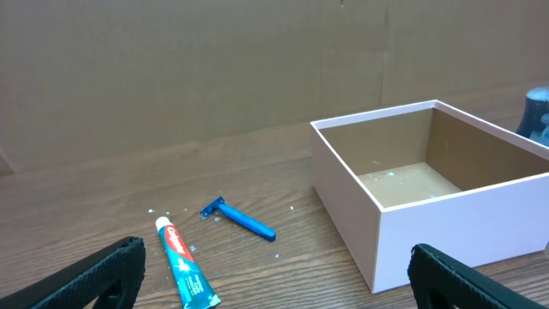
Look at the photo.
how much do we shift the wrist sideways to center the fingers on the toothpaste tube
=> 2.9 in to the left
How far to go forward till I'm level with the toothpaste tube?
=> about 4.3 in
Does the robot need to move its hand up or down, as its camera sees things, to point at the toothpaste tube?
=> down
